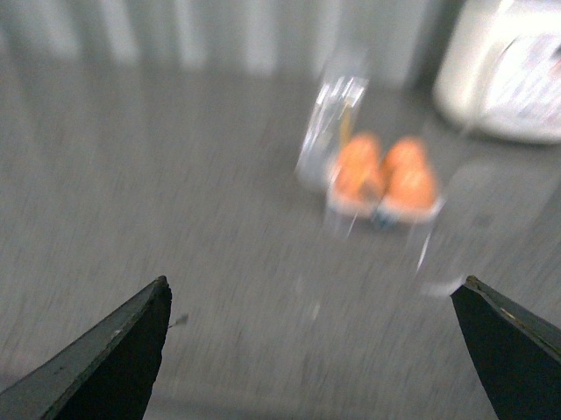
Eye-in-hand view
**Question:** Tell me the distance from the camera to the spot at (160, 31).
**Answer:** Approx. 58.6 cm.

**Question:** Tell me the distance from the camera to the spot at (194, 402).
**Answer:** Approx. 17.7 cm.

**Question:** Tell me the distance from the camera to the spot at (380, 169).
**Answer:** Approx. 29.6 cm.

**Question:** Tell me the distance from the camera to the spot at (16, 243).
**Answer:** Approx. 24.1 cm.

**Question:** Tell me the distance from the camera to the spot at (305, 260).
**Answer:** Approx. 24.4 cm.

